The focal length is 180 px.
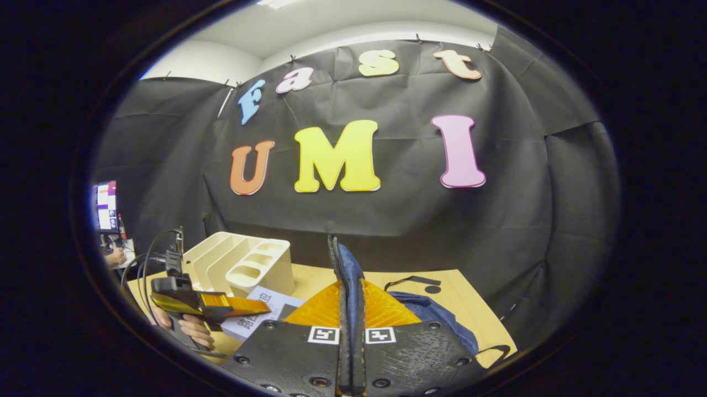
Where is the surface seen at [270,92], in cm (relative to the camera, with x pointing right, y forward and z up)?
(-45.5, 72.5, 79.1)

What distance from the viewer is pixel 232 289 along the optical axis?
328 mm

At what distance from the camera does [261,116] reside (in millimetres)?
745

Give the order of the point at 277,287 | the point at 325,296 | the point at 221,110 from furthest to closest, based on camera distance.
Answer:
the point at 221,110 → the point at 277,287 → the point at 325,296

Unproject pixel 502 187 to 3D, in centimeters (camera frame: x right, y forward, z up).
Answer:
(52.7, 45.8, 11.0)

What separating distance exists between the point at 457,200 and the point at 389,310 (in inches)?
21.83

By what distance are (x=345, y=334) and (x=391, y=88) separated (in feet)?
2.73

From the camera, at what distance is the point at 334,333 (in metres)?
0.07

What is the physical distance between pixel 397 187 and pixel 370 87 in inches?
20.07

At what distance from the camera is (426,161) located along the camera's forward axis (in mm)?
539

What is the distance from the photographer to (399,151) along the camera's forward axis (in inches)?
22.47

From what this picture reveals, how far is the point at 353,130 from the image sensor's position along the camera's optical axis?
61.4cm

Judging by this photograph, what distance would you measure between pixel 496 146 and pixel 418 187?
35.6cm

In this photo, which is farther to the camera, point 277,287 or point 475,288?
point 475,288

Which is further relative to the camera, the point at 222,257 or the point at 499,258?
the point at 499,258

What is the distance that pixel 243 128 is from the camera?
30.57 inches

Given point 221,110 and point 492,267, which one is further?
point 221,110

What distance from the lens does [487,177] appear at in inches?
18.56

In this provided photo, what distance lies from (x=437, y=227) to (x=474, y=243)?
169mm

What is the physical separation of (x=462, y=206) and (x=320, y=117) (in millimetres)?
669

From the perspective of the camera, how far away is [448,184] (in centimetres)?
51.6

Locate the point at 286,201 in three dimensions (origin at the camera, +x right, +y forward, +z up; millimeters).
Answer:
(-264, 722, 65)

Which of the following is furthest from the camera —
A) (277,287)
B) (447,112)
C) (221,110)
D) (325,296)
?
(221,110)
